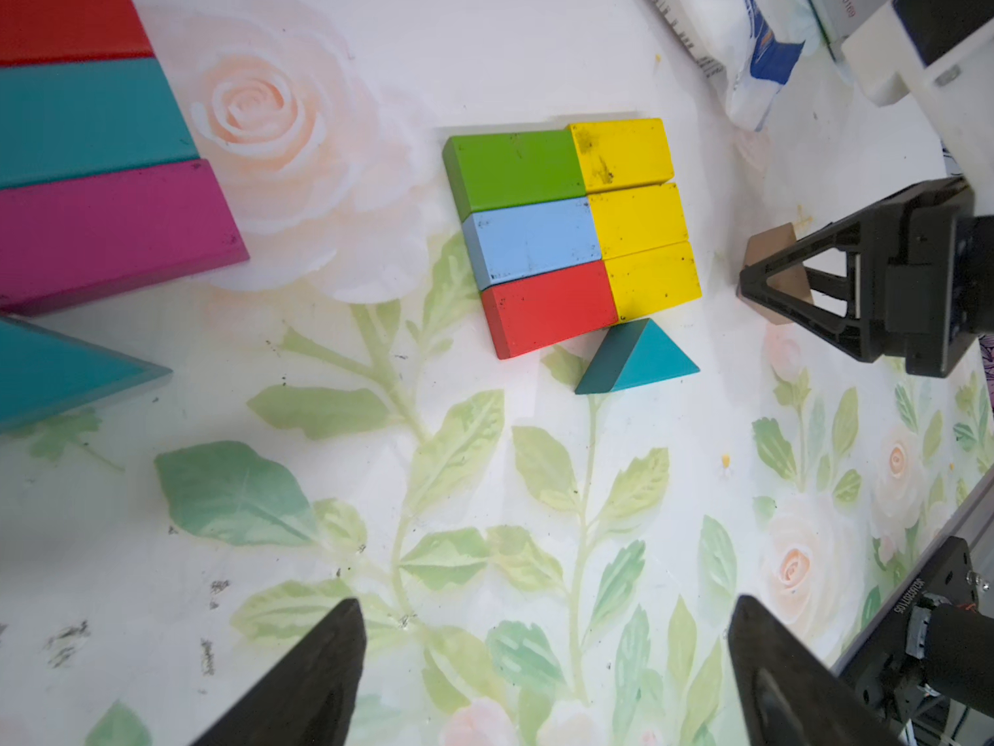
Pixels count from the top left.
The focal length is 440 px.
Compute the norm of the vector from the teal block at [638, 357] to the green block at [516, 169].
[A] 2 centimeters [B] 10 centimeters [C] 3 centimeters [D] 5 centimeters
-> B
